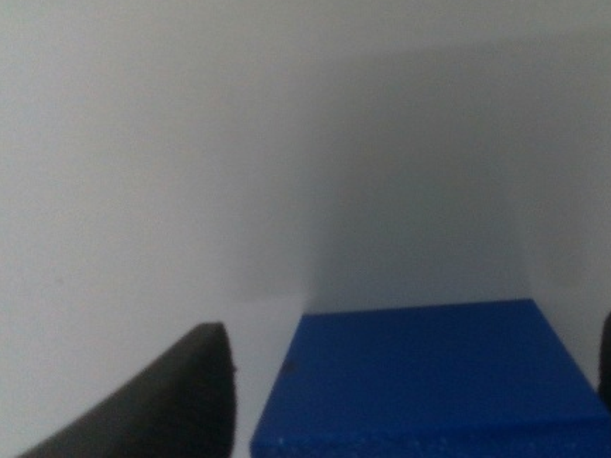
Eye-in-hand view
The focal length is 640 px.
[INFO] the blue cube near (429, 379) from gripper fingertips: 0.5 centimeters
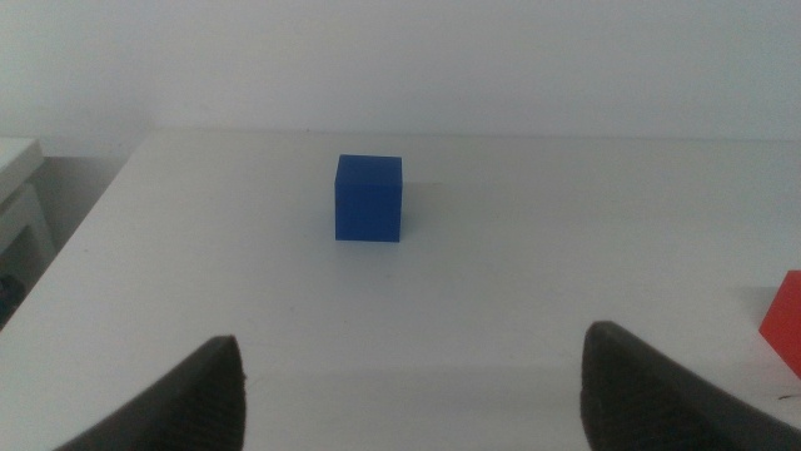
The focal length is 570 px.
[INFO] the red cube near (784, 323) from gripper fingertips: 32.2 centimeters
